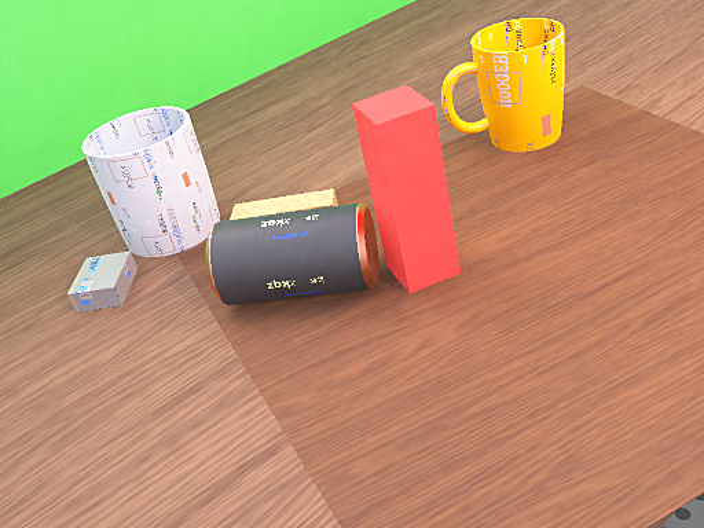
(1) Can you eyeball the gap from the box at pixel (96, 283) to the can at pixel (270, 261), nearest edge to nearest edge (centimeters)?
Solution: approx. 9.7 centimeters
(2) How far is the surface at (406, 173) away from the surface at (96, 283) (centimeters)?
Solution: approx. 28.7 centimeters
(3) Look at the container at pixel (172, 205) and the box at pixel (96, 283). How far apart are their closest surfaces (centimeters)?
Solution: approx. 1.8 centimeters
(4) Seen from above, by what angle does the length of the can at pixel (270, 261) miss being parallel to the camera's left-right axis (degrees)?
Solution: approx. 5 degrees
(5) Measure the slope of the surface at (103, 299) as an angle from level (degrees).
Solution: approx. 90 degrees
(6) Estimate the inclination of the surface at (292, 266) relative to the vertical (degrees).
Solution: approx. 19 degrees
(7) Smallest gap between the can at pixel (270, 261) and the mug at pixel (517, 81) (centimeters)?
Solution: approx. 16.4 centimeters
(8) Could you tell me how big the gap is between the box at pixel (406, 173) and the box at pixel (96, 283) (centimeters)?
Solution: approx. 22.5 centimeters
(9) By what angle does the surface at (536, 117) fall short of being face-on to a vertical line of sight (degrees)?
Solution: approx. 84 degrees
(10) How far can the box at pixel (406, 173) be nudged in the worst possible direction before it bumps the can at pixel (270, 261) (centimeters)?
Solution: approx. 0.5 centimeters
